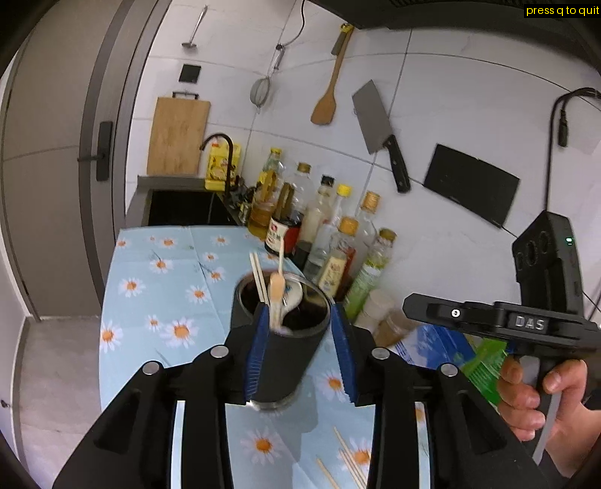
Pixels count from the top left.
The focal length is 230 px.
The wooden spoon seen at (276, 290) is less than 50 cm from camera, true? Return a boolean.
True

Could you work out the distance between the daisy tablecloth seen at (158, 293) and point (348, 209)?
About 44.0 cm

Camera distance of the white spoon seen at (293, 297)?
About 28.4 cm

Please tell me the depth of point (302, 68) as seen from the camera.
About 66.1 cm

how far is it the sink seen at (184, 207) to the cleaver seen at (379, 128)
About 89.4 cm

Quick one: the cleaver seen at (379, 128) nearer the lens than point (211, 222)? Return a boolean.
True

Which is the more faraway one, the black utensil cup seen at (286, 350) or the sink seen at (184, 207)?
The sink

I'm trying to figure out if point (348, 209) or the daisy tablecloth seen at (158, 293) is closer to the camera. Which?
The daisy tablecloth seen at (158, 293)

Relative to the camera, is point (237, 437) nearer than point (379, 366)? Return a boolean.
False

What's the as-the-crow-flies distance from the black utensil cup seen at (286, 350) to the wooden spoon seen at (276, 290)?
About 7.7 cm

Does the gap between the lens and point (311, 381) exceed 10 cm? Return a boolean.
True

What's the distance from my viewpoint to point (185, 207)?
About 97.2 cm

